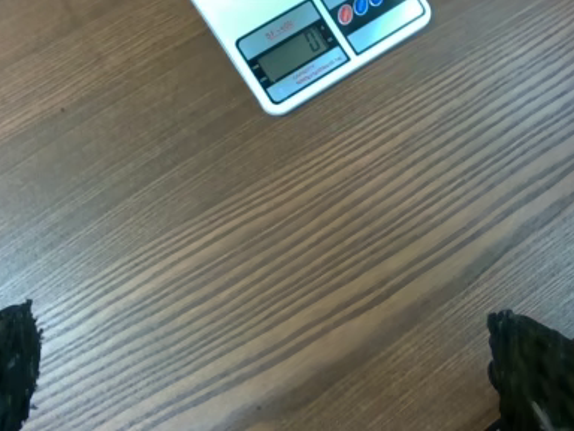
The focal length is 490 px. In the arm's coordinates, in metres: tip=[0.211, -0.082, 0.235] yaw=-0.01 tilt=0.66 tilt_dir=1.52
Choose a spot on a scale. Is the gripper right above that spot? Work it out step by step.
Scale: pixel (308, 14)
Spot straight below the gripper: (259, 282)
Gap right in the image ≈ 0.031 m
Gap up in the image ≈ 0.193 m
Image right, in the arm's axes = (cos(yaw), sin(yaw)) = (cos(-0.01), sin(-0.01)) = (1.000, -0.010)
Image up, in the arm's axes = (-sin(yaw), cos(yaw)) = (0.010, 1.000)
Move = gap right * image right + gap up * image up = 0.031 * (1.000, -0.010) + 0.193 * (0.010, 1.000) = (0.033, 0.193) m
New position = tip + move = (0.211, -0.082) + (0.033, 0.193) = (0.244, 0.111) m
Length of the move = sqrt(0.033^2 + 0.193^2) = 0.196 m
Lined up (within 0.02 m)? 0.196 >= 0.02, so no
